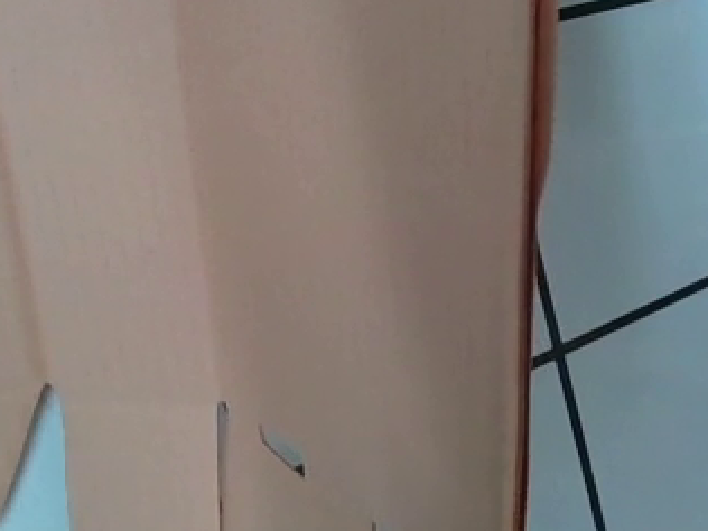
1. What distance separates the surface at (117, 198) from the camera in mm?
212
2. which one closer to camera, the surface at (565, 119) or the surface at (70, 431)?
surface at (70, 431)
3. what depth is the surface at (258, 296) at
In mm, please.
195
4. How much farther into the scene does the surface at (543, 480) lie than the surface at (115, 155) in mm?
60
5. 600 mm: is the surface at (706, 211) farther than that from the camera? Reply YES or NO.
NO
6. Please determine how far apart the surface at (706, 211) and the surface at (115, 155) are. In mm, please.
195
7. distance from the surface at (543, 480) to the surface at (117, 198) in mm?
151
